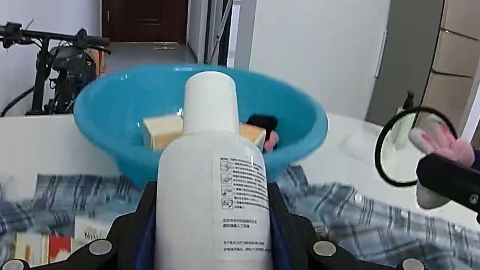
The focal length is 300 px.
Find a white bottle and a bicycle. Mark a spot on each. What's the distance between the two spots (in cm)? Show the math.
White bottle: at (213, 203), depth ≈ 8.4 cm
Bicycle: at (40, 55), depth ≈ 80.8 cm
Difference across the image ≈ 55.9 cm
Depth difference = 80.8 - 8.4 = 72.4 cm
Distance = √(difference across the image² + depth difference²) = √(55.9² + 72.4²) = 91.5 cm
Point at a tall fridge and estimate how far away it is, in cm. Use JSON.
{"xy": [444, 16], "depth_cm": 120.9}
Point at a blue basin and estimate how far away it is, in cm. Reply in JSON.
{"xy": [134, 108], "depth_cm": 48.3}
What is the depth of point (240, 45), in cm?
180.5
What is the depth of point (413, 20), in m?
1.447
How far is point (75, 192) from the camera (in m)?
0.340
